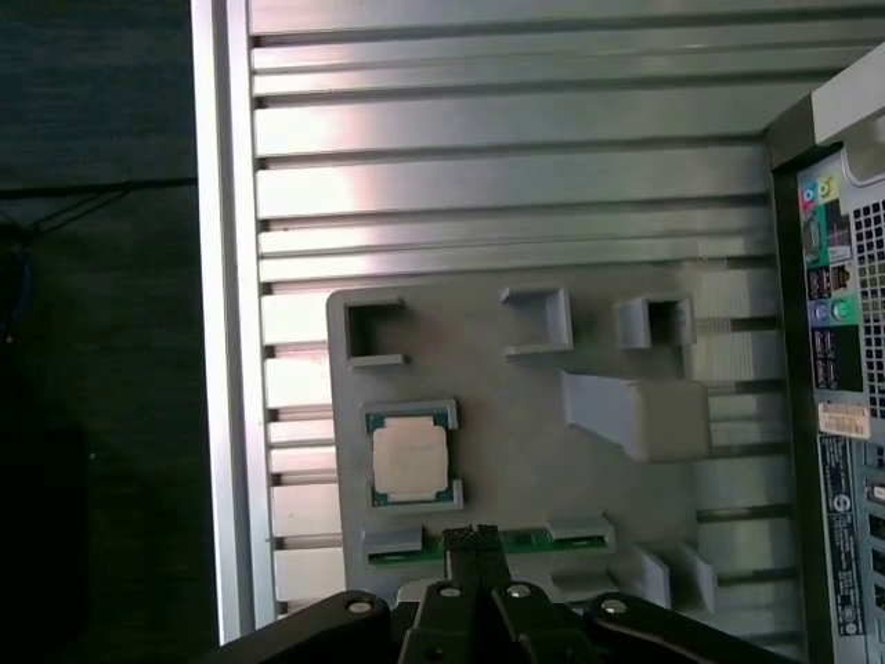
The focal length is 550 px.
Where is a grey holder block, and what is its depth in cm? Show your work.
Position in the image: (656, 418)
Opposite edges: (633, 457), (637, 379)
Apparent span = √((637 − 633)² + (457 − 379)²) = 78 px
Actual span ≈ 2.9 cm
Distance from the camera = focal length × actual span ÷ apparent span = 550 × 2.9 ÷ 78 = 20.4 cm
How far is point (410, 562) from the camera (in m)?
0.308
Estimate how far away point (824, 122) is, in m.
0.287
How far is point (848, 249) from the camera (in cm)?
29.5
